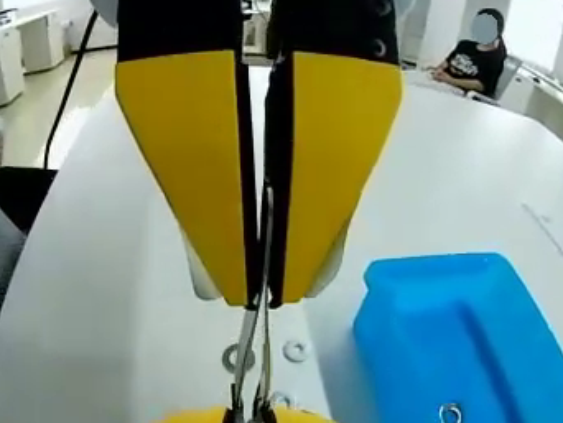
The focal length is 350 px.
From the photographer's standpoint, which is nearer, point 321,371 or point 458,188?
point 321,371

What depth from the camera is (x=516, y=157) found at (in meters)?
0.538

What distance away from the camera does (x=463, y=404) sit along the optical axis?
0.174m

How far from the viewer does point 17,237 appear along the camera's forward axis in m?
0.228

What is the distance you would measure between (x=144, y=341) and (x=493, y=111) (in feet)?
3.069

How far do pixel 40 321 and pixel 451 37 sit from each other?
4.431m

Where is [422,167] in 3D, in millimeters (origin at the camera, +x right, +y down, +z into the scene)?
(178, -59, 416)

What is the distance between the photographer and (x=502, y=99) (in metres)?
2.572

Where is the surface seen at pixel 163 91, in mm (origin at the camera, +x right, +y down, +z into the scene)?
(-19, -20, 53)

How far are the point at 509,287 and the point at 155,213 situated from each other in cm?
28.2

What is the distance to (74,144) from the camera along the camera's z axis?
0.363 m

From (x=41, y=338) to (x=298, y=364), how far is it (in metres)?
0.163

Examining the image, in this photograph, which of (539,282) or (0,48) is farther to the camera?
(0,48)

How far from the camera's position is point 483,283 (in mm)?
222

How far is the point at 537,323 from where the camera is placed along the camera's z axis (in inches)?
6.88

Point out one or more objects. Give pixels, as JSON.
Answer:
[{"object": "thin silver metal tweezers", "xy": [251, 344]}]

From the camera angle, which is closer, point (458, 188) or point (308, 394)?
point (308, 394)

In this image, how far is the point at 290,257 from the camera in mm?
64
